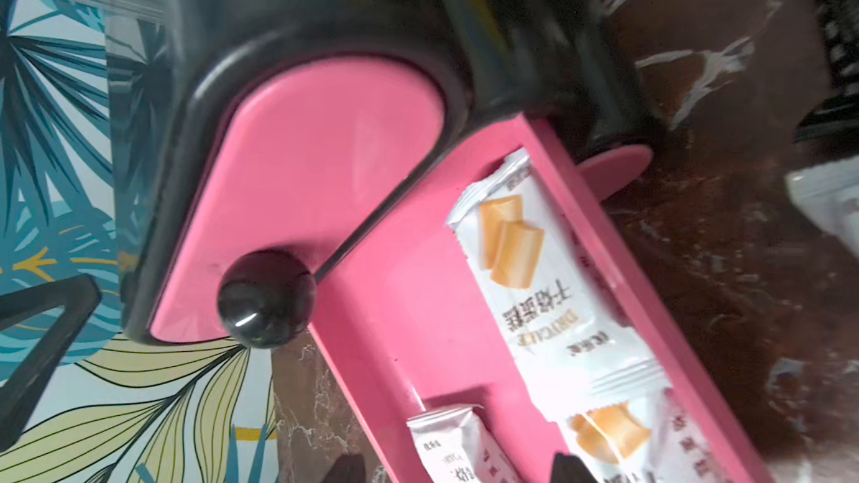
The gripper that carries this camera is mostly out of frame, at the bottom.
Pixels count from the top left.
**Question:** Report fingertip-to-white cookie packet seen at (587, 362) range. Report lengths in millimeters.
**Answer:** 66mm.

